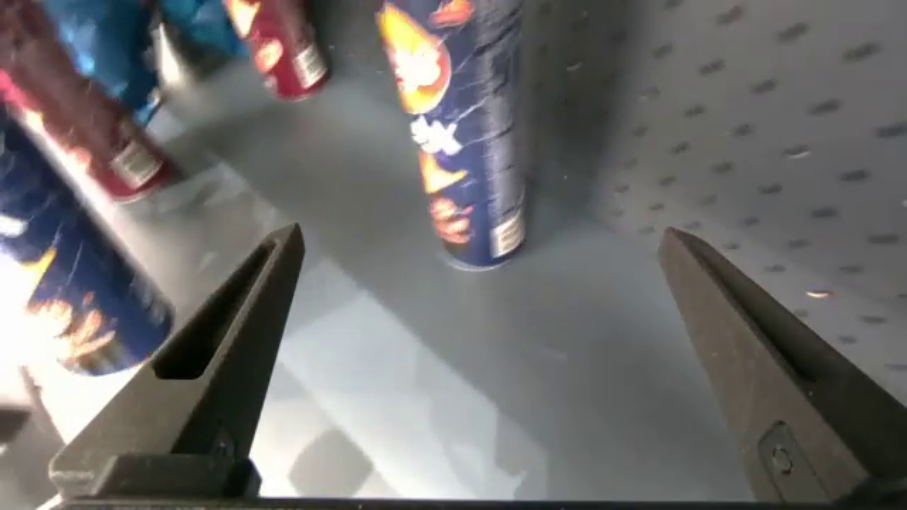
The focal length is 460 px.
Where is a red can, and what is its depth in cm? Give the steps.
Location: (275, 30)
Endpoints: (252, 54), (311, 27)
Apparent size = √((311 - 252)² + (54 - 27)²) = 65 px
True size ≈ 6.1 cm
Distance from the camera = focal length × true size / apparent size = 460 × 6.1 / 65 = 43.2 cm
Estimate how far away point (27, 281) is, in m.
0.227
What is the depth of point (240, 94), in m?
0.491
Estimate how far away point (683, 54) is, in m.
0.221
